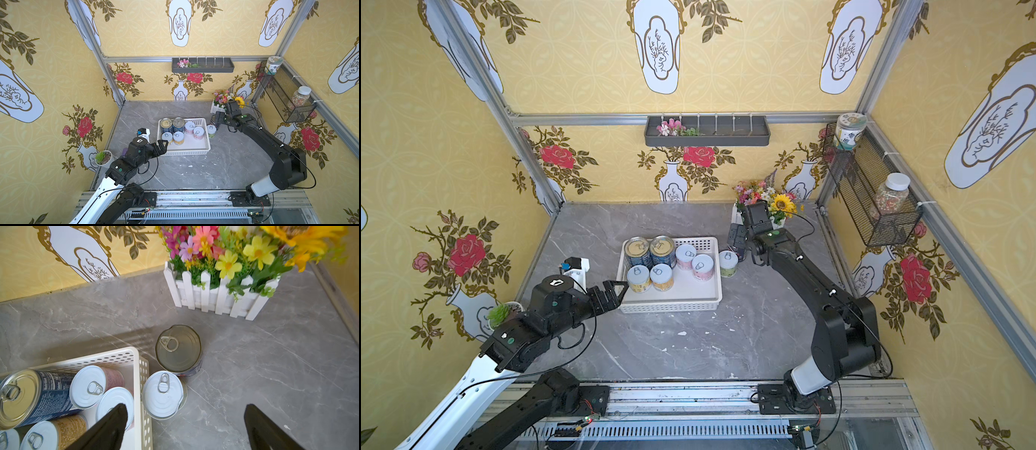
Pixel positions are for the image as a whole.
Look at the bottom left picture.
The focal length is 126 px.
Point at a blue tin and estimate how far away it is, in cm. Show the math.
Position in the image: (178, 348)
Opposite edges: (178, 324), (178, 375)
Size in the image = 375 - 324 = 51 px
Physical size ~ 7.5 cm
Depth = focal length * physical size / size in the image = 126 * 7.5 / 51 = 18.5 cm
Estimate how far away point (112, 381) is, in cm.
25.9
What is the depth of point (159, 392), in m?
0.223
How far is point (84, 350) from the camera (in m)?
0.344
